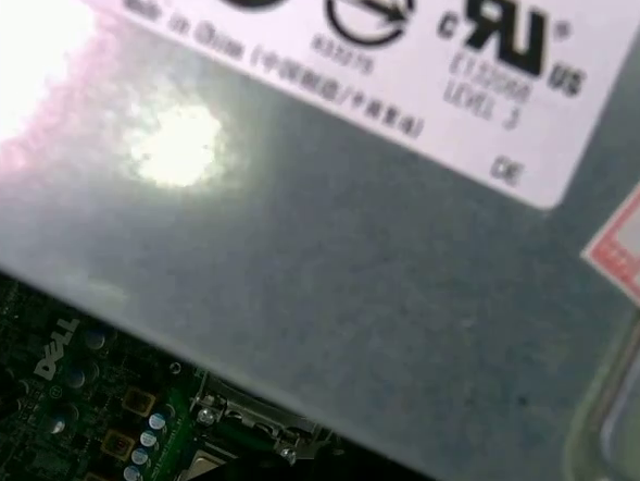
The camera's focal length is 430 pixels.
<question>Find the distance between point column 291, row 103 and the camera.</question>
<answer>Point column 291, row 103 lies at roughly 2.9 cm from the camera.</answer>
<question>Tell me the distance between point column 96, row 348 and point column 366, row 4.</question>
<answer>The 3D distance between point column 96, row 348 and point column 366, row 4 comes to 18.1 cm.</answer>
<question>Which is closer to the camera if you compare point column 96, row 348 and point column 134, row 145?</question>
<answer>For point column 96, row 348 versus point column 134, row 145, closer to the camera is point column 134, row 145.</answer>
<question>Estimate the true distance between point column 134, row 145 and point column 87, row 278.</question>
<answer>Between point column 134, row 145 and point column 87, row 278, the distance is 0.9 cm.</answer>
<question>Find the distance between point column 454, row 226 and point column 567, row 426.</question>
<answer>In the real scene, point column 454, row 226 and point column 567, row 426 are separated by 1.5 cm, point to point.</answer>
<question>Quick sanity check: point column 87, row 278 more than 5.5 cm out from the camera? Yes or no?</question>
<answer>no</answer>
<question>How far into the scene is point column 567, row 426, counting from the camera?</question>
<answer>Point column 567, row 426 is at a depth of 2.8 cm.</answer>
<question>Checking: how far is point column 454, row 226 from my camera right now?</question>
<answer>From the lens, point column 454, row 226 is about 2.8 cm away.</answer>
